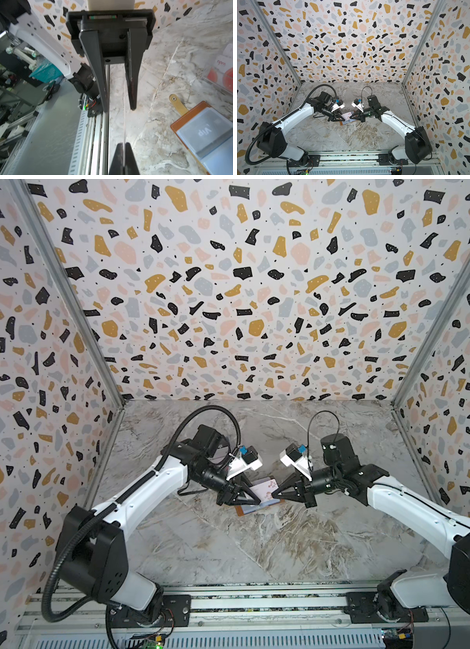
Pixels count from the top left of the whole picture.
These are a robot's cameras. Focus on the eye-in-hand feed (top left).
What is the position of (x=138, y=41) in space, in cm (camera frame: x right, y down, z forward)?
(2.4, -4.6, 11.8)

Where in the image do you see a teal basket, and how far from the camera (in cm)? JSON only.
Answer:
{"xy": [46, 73], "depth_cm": 88.0}

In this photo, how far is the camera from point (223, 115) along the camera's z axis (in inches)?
9.29

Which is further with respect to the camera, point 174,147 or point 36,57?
point 36,57

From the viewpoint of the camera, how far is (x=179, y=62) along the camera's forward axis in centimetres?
38.3

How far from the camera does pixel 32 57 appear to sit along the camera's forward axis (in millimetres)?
1139

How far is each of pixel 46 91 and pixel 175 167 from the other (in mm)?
828

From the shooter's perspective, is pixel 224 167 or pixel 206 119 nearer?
pixel 224 167

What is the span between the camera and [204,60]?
334mm

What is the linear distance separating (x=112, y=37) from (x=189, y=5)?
0.672m

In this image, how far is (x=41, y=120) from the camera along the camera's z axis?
0.666 m

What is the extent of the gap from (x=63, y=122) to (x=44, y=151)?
120 mm

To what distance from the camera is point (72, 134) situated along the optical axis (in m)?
0.459

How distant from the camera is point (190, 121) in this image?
25.8 centimetres

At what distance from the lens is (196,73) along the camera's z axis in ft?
1.059

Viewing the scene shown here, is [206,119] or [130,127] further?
[130,127]

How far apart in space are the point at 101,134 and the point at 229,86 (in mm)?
371

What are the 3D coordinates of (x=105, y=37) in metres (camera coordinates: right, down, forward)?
(-0.012, -0.053, 0.128)
